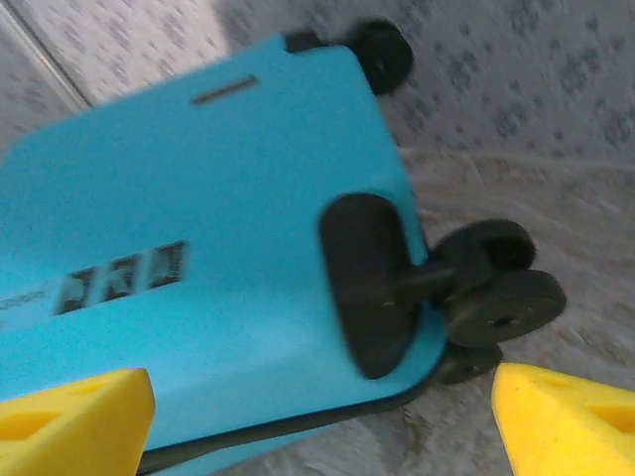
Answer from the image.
How far is point (160, 430) from where the picture was taken? (in centimeters)
21
What's the difference between how far point (305, 428) is and how far point (261, 364) is from the camera? (in centimeters)
5
Depth estimate for point (446, 107), please. (in centimeters)
49
Point (575, 140) — depth? (in centimeters)
46
Give me the depth of point (247, 40). (in centimeters)
53
depth of point (310, 457)
(in centimeters)
33
